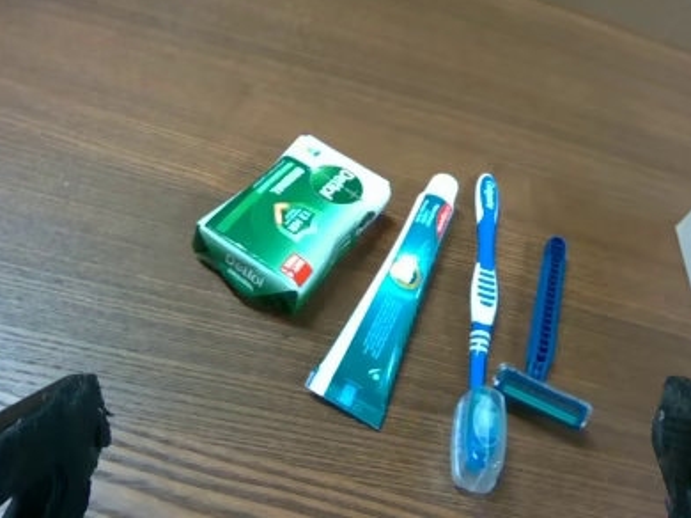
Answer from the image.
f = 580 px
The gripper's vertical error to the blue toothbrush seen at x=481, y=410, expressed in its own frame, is 10.5 cm down.
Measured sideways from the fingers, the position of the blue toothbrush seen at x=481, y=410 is 4.0 cm right.
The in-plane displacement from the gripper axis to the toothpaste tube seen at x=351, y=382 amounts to 1.2 cm left and 9.9 cm down.
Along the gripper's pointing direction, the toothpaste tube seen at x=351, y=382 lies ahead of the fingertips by 10.9 cm.
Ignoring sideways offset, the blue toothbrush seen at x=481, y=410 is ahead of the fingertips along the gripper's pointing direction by 10.0 cm.
